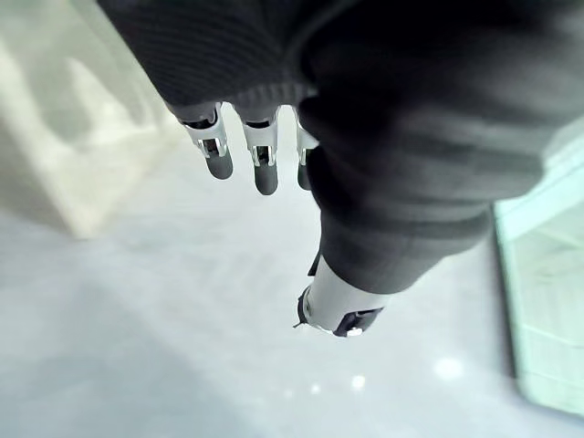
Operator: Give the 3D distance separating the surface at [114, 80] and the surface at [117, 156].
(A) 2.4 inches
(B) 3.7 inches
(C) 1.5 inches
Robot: C
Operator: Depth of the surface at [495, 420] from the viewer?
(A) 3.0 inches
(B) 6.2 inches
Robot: B
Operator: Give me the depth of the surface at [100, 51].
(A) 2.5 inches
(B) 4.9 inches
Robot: B
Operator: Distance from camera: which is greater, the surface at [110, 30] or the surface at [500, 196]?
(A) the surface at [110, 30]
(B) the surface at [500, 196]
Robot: A
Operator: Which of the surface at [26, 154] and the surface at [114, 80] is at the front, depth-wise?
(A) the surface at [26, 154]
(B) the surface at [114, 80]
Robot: A
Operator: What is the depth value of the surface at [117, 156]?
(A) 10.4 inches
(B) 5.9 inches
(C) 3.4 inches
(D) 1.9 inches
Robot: B
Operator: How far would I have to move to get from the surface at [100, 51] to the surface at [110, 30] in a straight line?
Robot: 0.4 inches
